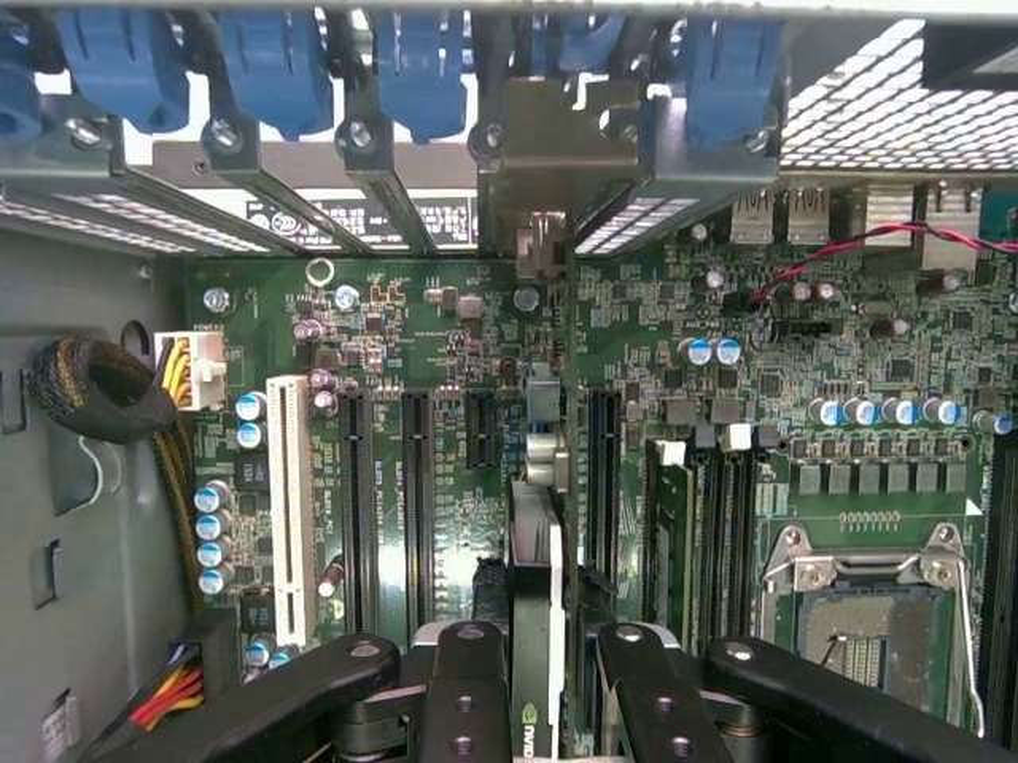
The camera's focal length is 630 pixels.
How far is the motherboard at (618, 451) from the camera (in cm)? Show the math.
True size ≈ 26.7 cm
Opposite edges: (219, 411), (989, 489)
Size in pixels = √((989 − 219)² + (489 − 411)²) = 774 px
Distance from the camera = focal length × true size / size in pixels = 630 × 26.7 / 774 = 21.7 cm
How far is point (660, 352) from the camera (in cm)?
20.9
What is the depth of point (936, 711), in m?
0.224
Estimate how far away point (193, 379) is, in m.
0.181
